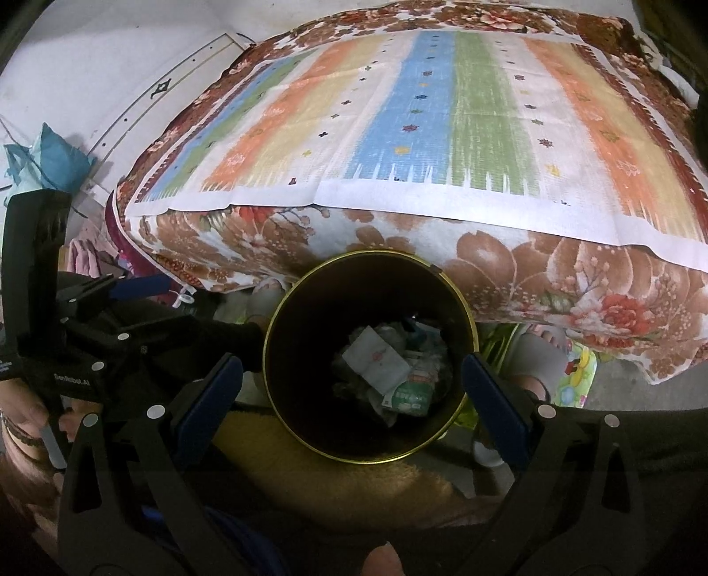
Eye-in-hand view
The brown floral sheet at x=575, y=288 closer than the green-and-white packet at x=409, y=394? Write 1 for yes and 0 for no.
1
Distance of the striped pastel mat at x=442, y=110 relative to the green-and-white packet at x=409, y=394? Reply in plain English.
From the green-and-white packet at x=409, y=394 to the striped pastel mat at x=442, y=110 it is 42.8 cm.
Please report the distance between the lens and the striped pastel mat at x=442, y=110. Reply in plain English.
Measured from the camera, the striped pastel mat at x=442, y=110 is 34.1 cm away.
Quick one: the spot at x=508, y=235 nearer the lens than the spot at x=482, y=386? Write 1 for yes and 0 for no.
0
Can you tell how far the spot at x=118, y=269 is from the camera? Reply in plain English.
From the lens, the spot at x=118, y=269 is about 68.6 cm away.
